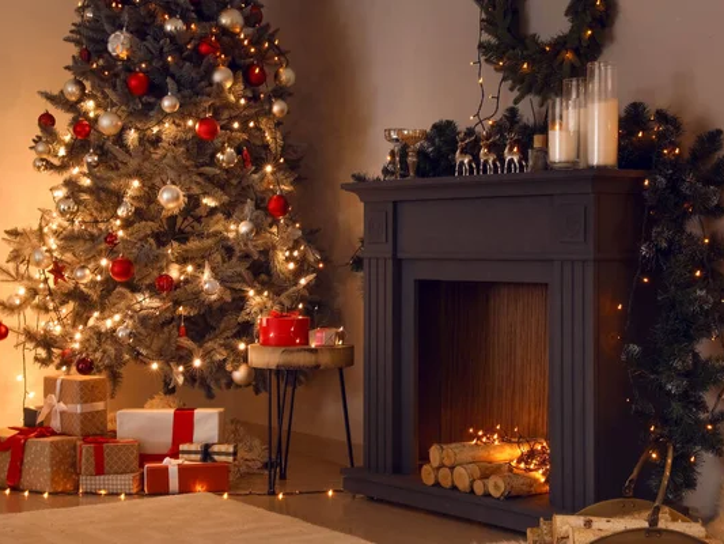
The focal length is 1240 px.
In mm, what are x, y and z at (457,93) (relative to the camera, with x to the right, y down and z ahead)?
(404, -758, 5279)

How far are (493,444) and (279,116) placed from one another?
5.88ft

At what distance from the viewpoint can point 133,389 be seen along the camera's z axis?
645cm

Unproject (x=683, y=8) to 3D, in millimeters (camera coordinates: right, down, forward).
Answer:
(1126, -919, 4353)

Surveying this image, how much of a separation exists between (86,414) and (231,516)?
1052mm

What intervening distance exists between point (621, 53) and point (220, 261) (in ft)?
6.34

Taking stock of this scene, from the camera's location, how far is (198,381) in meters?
5.57

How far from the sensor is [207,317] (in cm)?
556

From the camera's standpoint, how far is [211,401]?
648cm

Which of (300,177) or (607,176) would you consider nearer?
(607,176)

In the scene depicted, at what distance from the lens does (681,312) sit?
4087mm

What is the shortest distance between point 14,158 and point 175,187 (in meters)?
1.13

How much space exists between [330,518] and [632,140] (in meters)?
1.75

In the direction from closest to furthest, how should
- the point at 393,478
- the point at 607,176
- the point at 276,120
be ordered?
the point at 607,176, the point at 393,478, the point at 276,120

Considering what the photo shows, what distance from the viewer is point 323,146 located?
602 centimetres

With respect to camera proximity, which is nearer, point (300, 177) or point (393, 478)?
point (393, 478)

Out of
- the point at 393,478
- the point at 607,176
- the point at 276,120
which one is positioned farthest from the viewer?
the point at 276,120

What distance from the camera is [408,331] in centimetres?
488

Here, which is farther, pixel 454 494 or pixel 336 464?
pixel 336 464

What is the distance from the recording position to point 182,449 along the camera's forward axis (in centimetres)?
514

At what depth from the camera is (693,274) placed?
411cm

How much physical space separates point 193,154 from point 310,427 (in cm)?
151

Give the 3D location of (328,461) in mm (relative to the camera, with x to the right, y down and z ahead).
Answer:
(-160, 892, 5851)
